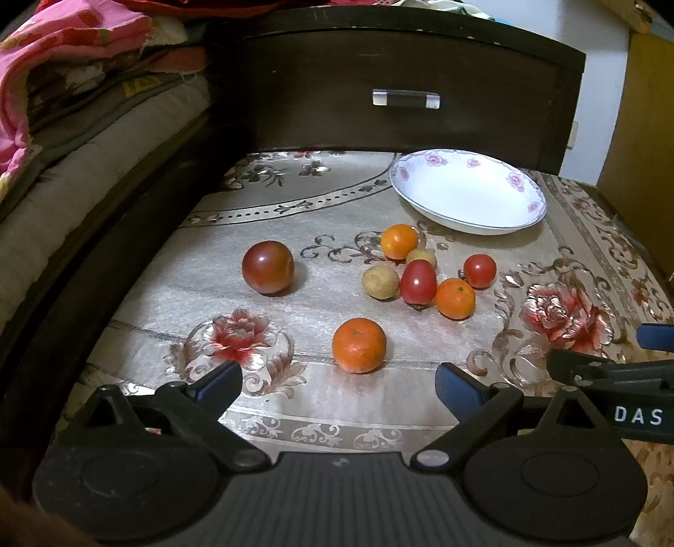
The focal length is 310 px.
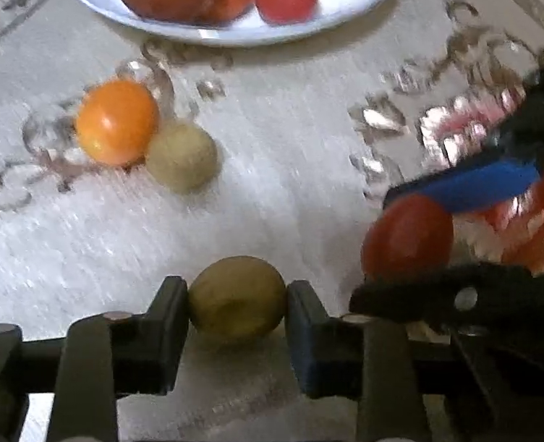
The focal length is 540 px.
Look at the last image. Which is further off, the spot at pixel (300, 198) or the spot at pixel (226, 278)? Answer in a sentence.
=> The spot at pixel (300, 198) is the farther one.
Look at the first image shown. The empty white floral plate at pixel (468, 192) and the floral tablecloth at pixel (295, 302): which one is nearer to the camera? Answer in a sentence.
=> It looks like the floral tablecloth is nearer.
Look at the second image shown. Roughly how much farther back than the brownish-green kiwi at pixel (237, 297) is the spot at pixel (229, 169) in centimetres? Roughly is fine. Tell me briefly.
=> Looks like 7 cm.
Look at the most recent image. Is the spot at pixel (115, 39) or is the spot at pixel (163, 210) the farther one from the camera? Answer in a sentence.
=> It would be the spot at pixel (115, 39).
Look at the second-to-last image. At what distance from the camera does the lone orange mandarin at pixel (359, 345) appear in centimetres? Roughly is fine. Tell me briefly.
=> 18 cm or so.
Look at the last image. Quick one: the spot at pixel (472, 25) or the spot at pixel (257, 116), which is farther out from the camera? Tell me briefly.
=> Looks like the spot at pixel (472, 25).
